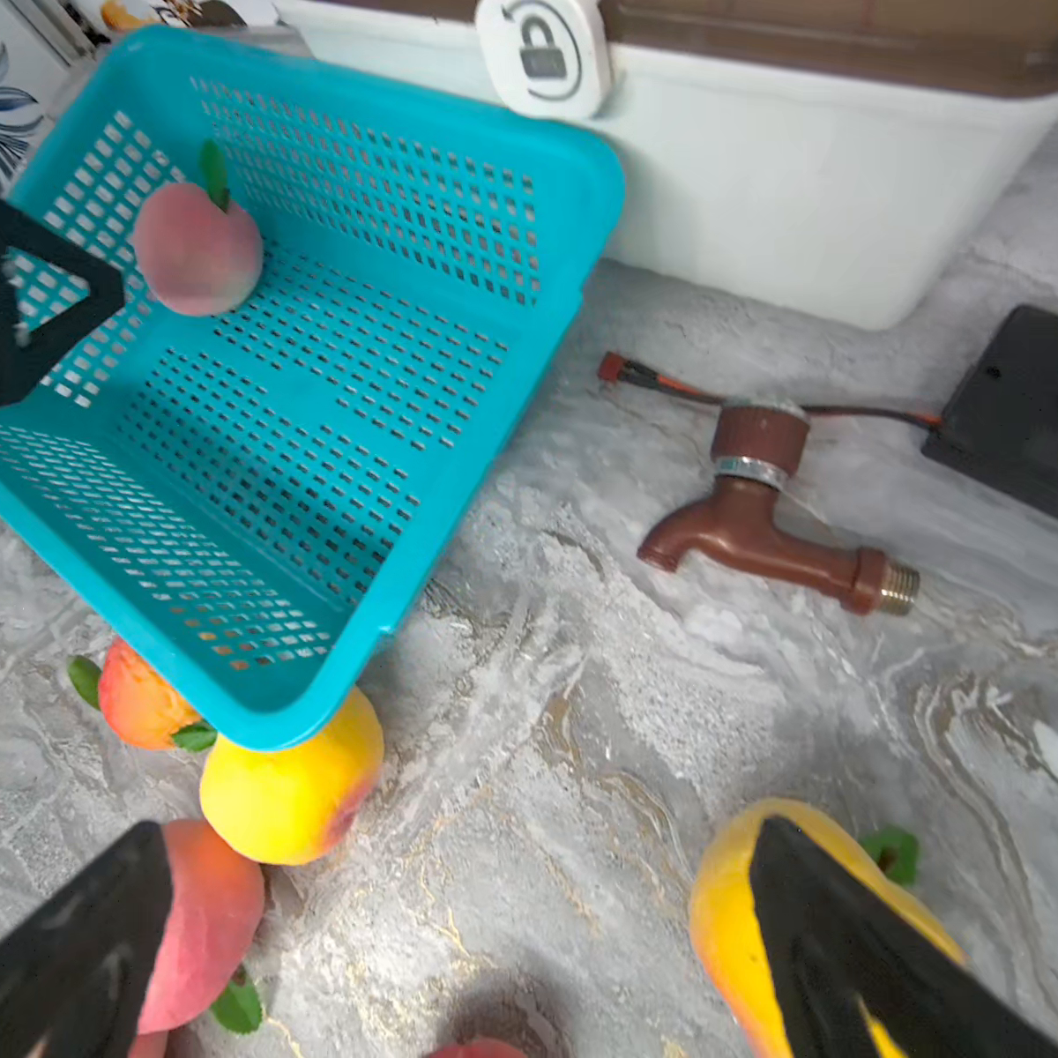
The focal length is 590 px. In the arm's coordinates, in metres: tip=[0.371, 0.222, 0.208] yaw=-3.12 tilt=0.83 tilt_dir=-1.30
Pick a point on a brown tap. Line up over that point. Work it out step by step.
Brown tap: at (772, 532)
Going straight down, the gripper lands at: (582, 781)
Gap right in the picture ≈ 0.091 m
Gap up in the picture ≈ 0.098 m
Picture right, in the arm's axes = (cos(yaw), sin(yaw)) = (cos(-3.12), sin(-3.12)) = (-1.000, -0.022)
Picture up, in the arm's axes = (-sin(yaw), cos(yaw)) = (0.022, -1.000)
Move = gap right · picture right + gap up · picture up = 0.091 · (-1.000, -0.022) + 0.098 · (0.022, -1.000) = (-0.089, -0.100) m
New position = tip + move = (0.371, 0.222) + (-0.089, -0.100) = (0.282, 0.122) m
Distance to move = √((-0.089)² + (-0.100)²) = 0.134 m
Lined up to begin with (within 0.02 m)? 0.134 ≥ 0.02, so no
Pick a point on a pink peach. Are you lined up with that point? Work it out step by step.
Pink peach: at (196, 247)
Going straight down, the gripper lands at: (582, 781)
Gap right in the picture ≈ -0.217 m
Gap up in the picture ≈ 0.287 m
Picture right, in the arm's axes = (cos(yaw), sin(yaw)) = (cos(-3.12), sin(-3.12)) = (-1.000, -0.022)
Picture up, in the arm's axes = (-sin(yaw), cos(yaw)) = (0.022, -1.000)
Move = gap right · picture right + gap up · picture up = -0.217 · (-1.000, -0.022) + 0.287 · (0.022, -1.000) = (0.223, -0.282) m
New position = tip + move = (0.371, 0.222) + (0.223, -0.282) = (0.594, -0.060) m
Distance to move = √(0.223² + (-0.282)²) = 0.360 m
Lined up (within 0.02 m)? 0.360 ≥ 0.02, so no
